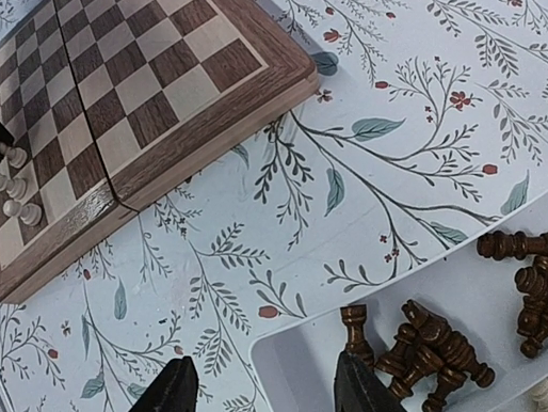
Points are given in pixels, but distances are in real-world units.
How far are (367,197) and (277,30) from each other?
11.7 centimetres

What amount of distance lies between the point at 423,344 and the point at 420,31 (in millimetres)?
196

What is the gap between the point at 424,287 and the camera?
17.9 cm

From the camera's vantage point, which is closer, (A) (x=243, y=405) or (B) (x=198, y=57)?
(A) (x=243, y=405)

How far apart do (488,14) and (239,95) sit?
7.59 inches

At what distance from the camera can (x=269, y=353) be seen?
0.584 ft

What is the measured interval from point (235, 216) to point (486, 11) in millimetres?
232

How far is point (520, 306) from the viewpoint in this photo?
0.532 ft

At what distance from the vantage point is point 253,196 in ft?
0.703

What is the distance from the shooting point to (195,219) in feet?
0.719

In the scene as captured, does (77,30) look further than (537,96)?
Yes

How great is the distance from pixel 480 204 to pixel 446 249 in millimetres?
33

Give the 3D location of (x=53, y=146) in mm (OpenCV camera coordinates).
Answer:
(-161, -42, 230)

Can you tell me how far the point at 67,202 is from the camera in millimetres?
215

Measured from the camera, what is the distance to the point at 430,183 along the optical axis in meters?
0.193

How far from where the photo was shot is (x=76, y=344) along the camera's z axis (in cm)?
21.7

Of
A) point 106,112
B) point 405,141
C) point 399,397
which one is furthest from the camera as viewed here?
point 106,112

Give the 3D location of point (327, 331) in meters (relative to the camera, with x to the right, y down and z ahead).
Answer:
(0.029, 0.067, 0.185)

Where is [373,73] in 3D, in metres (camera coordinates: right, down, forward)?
(0.064, -0.084, 0.216)

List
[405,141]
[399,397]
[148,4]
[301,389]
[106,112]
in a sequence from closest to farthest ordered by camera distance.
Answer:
[399,397], [301,389], [405,141], [106,112], [148,4]

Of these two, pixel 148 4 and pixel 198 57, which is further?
pixel 148 4

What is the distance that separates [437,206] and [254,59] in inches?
5.42

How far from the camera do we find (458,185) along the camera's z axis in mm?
189
